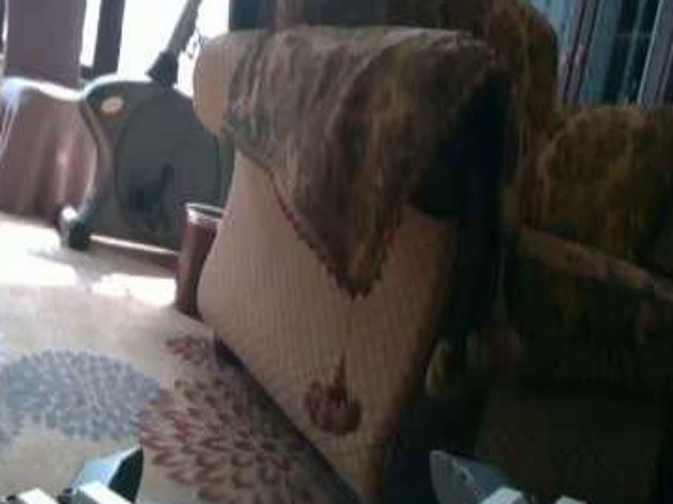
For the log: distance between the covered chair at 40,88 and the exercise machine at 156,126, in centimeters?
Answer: ~52.5 cm
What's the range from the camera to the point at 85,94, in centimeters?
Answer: The depth is 228.4 cm.
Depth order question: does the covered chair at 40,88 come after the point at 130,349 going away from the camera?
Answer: yes
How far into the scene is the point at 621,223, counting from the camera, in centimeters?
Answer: It's roughly 151.3 cm from the lens.
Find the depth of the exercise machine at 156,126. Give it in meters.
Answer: 2.454 m from the camera.
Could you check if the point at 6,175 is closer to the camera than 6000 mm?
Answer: yes
